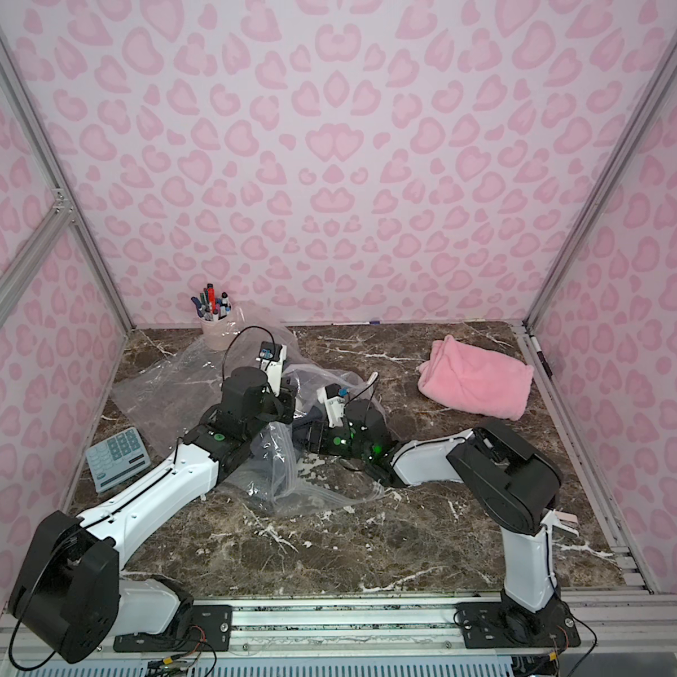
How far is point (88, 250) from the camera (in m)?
1.034
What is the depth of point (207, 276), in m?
1.149
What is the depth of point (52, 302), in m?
0.944
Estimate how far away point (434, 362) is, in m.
1.088
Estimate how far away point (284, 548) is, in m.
0.844
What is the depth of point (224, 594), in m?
0.790
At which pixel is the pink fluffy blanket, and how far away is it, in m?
(465, 377), 1.062 m
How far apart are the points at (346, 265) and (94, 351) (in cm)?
70.5
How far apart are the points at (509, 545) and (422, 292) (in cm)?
75.1
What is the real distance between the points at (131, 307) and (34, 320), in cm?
36.5
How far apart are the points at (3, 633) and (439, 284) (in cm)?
122.9
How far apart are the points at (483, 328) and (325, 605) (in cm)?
85.5
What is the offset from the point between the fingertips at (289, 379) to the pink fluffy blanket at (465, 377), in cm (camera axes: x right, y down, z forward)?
43.4, 0.5, 22.2
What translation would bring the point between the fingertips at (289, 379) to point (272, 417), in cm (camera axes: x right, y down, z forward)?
-2.0, 5.4, -15.7
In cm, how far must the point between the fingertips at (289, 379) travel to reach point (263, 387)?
20.4
